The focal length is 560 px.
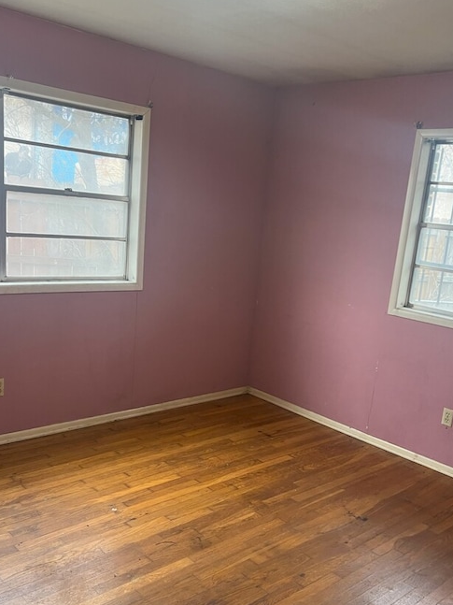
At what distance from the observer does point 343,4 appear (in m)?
2.59

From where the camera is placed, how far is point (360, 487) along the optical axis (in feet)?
10.7

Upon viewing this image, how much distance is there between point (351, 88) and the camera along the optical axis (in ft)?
13.3

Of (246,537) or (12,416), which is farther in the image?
(12,416)

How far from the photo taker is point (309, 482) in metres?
3.30

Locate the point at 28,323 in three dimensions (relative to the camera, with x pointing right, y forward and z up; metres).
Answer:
(-1.23, 3.47, -0.13)

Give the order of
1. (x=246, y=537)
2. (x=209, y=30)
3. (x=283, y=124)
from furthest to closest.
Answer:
(x=283, y=124) > (x=209, y=30) > (x=246, y=537)

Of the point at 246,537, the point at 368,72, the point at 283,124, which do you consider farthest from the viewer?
the point at 283,124

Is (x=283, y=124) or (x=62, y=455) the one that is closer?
(x=62, y=455)

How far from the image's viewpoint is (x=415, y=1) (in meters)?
2.46

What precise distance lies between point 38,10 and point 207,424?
2.80 meters

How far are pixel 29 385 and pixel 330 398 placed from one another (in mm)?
2189

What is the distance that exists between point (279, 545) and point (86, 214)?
2.39m

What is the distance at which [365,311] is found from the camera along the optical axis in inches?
158

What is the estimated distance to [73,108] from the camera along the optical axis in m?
3.54

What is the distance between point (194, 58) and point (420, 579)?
339cm

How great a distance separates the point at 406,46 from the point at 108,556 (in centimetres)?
300

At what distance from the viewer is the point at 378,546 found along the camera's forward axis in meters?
2.67

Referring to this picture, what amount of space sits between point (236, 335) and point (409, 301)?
4.89 feet

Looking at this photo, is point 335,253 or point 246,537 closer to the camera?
point 246,537

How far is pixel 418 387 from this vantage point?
12.2 feet

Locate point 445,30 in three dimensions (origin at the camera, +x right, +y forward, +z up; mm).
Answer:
(1054, 2786, 1305)

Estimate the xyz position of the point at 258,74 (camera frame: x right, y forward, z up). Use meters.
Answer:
(0.23, 4.14, 1.63)
